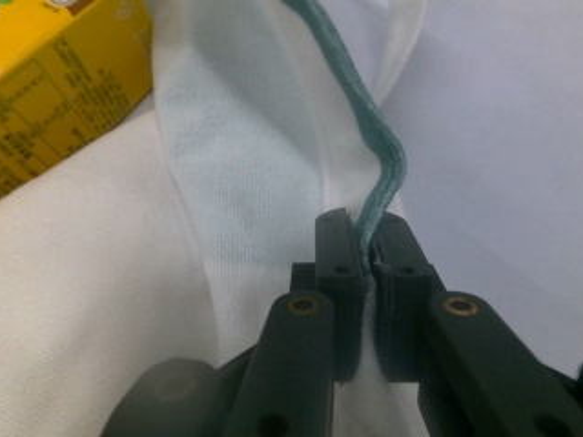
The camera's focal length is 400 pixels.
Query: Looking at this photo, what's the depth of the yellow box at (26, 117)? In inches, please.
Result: 4.8
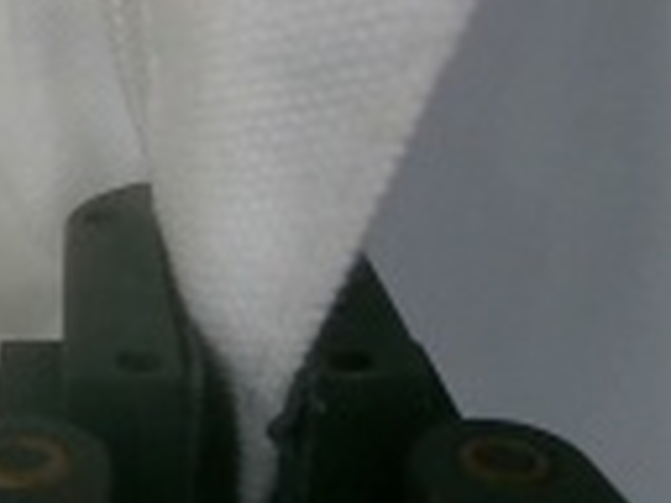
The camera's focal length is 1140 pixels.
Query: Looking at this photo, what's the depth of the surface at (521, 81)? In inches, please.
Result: 5.8
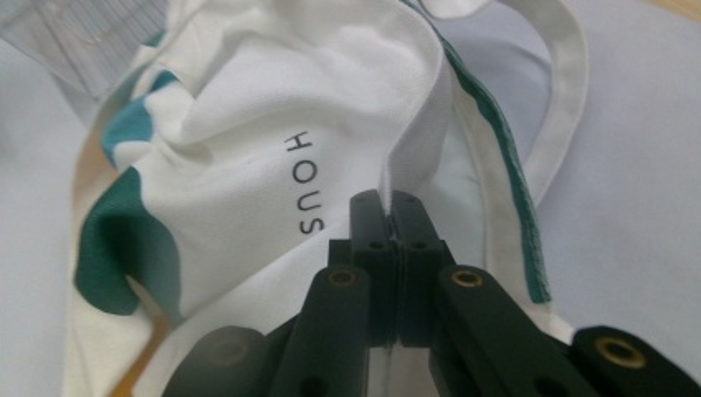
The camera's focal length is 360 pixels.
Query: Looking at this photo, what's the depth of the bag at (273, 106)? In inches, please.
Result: 6.5
